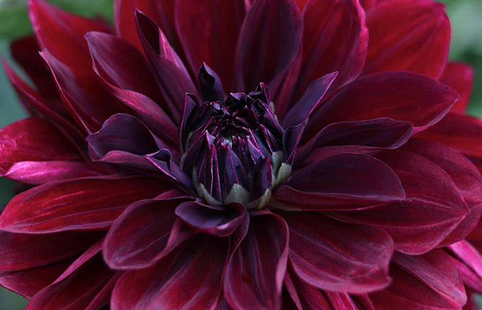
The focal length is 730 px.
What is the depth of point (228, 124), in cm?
19.8
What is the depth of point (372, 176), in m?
0.18
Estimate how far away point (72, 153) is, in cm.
20.3
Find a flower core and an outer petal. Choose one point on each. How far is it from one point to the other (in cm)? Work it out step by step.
Flower core: pixel (235, 149), depth ≈ 19.3 cm
Outer petal: pixel (383, 91), depth ≈ 20.0 cm
Gap across the image ≈ 4.4 cm
Depth gap = 20.0 - 19.3 = 0.7 cm
Total distance = sqrt(gap across the image^2 + depth gap^2) = sqrt(4.4^2 + 0.7^2) = 4.5 cm
